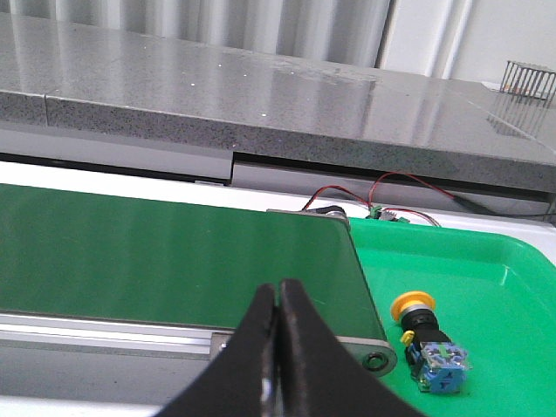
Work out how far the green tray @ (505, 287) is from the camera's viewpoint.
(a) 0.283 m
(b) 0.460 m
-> b
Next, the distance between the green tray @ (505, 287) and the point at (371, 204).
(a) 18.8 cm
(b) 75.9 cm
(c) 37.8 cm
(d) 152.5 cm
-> a
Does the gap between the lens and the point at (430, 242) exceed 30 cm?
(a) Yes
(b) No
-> a
